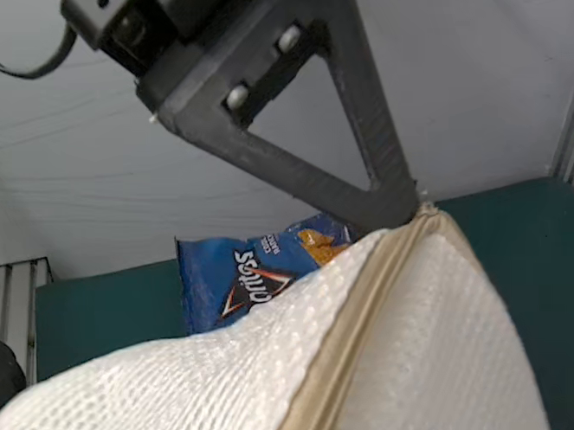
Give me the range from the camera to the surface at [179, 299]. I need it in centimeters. About 67.6 centimeters.
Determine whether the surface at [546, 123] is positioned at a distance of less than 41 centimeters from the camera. No.
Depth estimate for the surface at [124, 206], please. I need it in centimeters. About 70.7 centimeters.
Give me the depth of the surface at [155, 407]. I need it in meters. About 0.121 meters.
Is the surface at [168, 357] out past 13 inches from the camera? No.
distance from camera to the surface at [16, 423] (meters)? About 0.126 meters.
